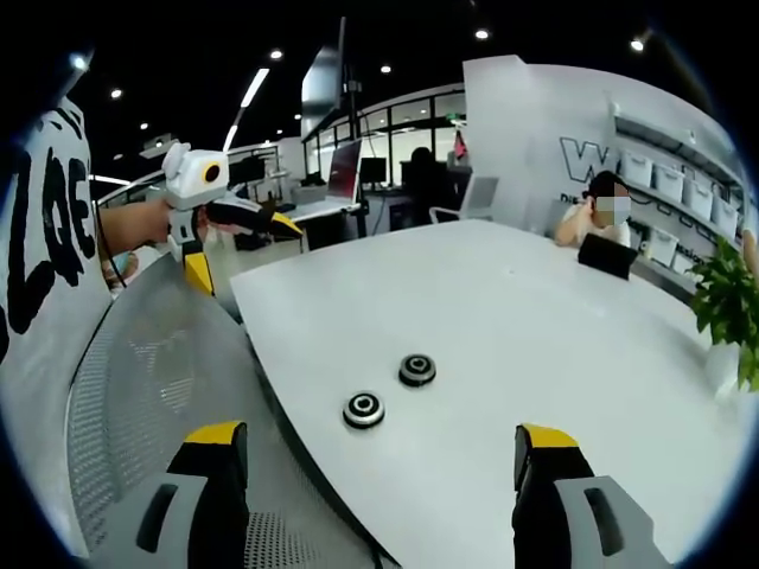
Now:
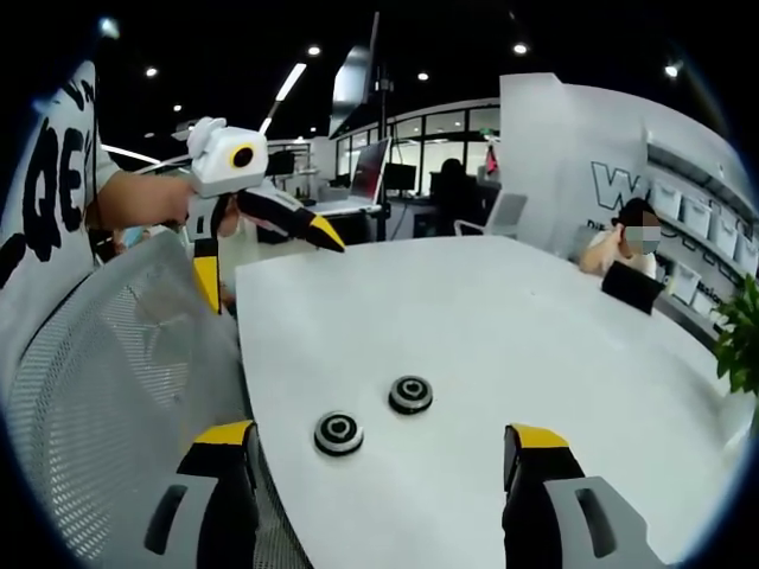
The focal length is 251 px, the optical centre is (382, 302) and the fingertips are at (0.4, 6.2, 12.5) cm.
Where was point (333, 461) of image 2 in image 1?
[362, 434]
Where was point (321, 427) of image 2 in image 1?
[349, 405]
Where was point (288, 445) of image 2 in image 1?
[320, 426]
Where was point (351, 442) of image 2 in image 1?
[375, 415]
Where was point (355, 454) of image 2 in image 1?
[379, 426]
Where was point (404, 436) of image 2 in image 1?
[417, 406]
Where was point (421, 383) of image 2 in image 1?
[425, 359]
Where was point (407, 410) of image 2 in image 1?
[416, 383]
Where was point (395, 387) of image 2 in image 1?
[403, 364]
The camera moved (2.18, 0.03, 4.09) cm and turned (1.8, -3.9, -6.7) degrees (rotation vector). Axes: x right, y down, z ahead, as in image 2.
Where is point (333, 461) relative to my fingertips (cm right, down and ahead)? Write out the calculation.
Match in image 1: (362, 434)
Lens distortion: too large to triangulate
Depth by eye: about 18.2 cm
Right of the camera: about -4.1 cm
Down from the camera: about 13.7 cm
Offset = (right, down, depth) - fingertips = (-4.1, 13.7, 18.2) - (0.4, 6.2, 12.5) = (-4.5, 7.5, 5.7) cm
Between the fingers? no
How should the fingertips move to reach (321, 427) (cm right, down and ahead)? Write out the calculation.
Match in image 1: (349, 405)
Lens distortion: noticeable, but triangulation still works here
With the camera's turn undone = (349, 405) rotated by (-1.8, 3.9, 6.7) degrees = (354, 410)
Parallax in x = 354 - 321 = 33 px
Pixels from centre = 354 - 382 = -28 px
Depth = (focal length * move right - pixels from centre * move ahead) / parallax = (251 * 2.18 - (-28) * 4.09) / 33 = (547.18 - (-114.52)) / 33 = 661.7 / 33 = 20.1 cm
Right of the camera: about -5.4 cm
Down from the camera: about 11.2 cm
Offset = (right, down, depth) - fingertips = (-5.4, 11.2, 20.1) - (0.4, 6.2, 12.5) = (-5.8, 5.0, 7.6) cm
Between the fingers? no
